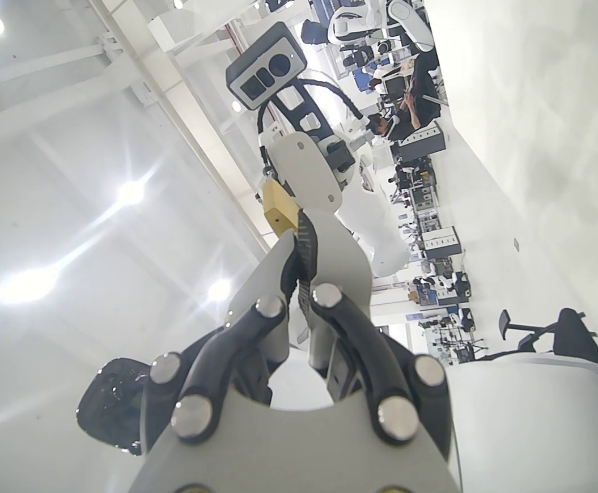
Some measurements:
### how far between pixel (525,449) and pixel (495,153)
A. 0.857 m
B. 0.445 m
B. 0.445 m

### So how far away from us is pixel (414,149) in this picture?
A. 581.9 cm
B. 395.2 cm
B. 395.2 cm

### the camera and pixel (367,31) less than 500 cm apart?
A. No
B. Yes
B. Yes

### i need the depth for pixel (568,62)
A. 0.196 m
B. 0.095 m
A. 0.196 m

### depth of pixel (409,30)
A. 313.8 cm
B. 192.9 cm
B. 192.9 cm

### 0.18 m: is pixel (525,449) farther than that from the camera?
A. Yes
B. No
A. Yes

